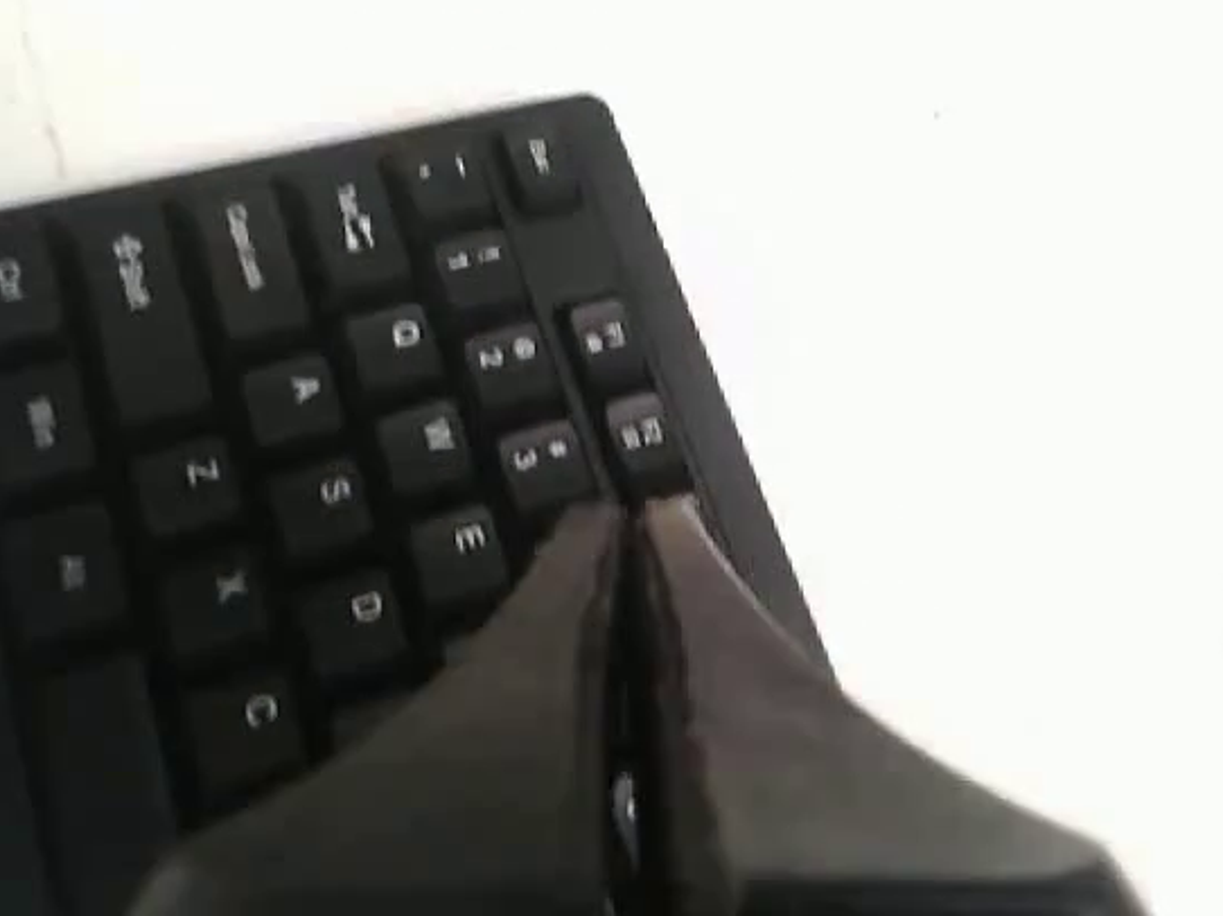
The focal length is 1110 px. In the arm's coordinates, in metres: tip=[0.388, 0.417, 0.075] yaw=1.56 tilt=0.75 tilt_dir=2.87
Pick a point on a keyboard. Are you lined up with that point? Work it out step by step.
Keyboard: at (244, 425)
Going straight down, the gripper lands at: (495, 680)
Gap right in the picture ≈ -0.046 m
Gap up in the picture ≈ 0.038 m
Picture right, in the arm's axes = (cos(yaw), sin(yaw)) = (cos(1.56), sin(1.56)) = (0.011, 1.000)
Picture up, in the arm's axes = (-sin(yaw), cos(yaw)) = (-1.000, 0.011)
Move = gap right × picture right + gap up × picture up = -0.046 × (0.011, 1.000) + 0.038 × (-1.000, 0.011) = (-0.039, -0.046) m
New position = tip + move = (0.388, 0.417) + (-0.039, -0.046) = (0.349, 0.371) m
Length of the move = √((-0.039)² + (-0.046)²) = 0.060 m
Lined up (within 0.02 m)? 0.060 ≥ 0.02, so no
